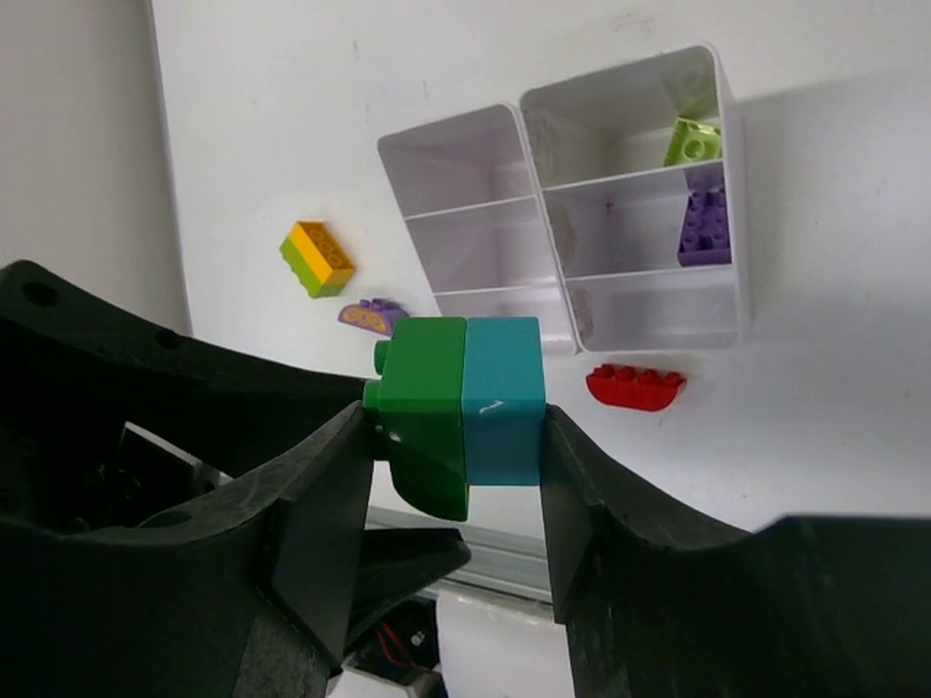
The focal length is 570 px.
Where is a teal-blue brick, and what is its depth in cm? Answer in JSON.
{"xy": [502, 367], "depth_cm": 13.6}
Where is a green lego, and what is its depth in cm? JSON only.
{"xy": [415, 403], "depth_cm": 13.0}
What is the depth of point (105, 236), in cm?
65.8
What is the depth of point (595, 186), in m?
0.314
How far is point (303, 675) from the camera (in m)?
0.089
